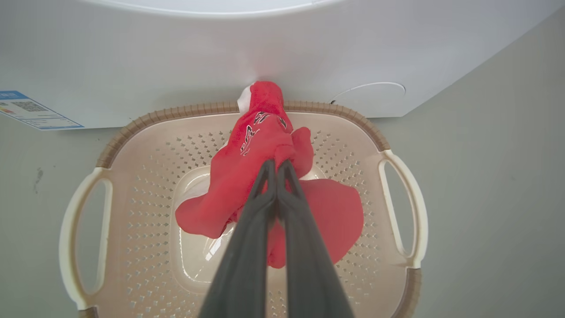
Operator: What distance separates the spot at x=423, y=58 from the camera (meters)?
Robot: 0.230 meters.
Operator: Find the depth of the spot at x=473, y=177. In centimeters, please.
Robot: 40.4 centimeters.
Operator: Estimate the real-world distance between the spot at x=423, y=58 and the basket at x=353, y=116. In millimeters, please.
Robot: 98 millimeters.
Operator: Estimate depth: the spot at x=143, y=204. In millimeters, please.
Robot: 257 millimeters.
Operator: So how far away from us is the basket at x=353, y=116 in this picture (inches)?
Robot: 9.5 inches.
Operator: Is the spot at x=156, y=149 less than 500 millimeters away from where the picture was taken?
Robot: Yes.
